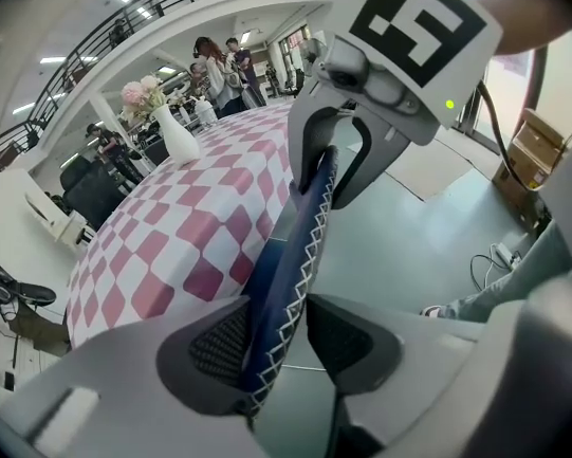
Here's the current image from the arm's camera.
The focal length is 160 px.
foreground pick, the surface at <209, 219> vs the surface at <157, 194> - The surface at <209, 219>
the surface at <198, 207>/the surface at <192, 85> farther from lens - The surface at <192, 85>
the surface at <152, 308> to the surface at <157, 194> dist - 0.353 m
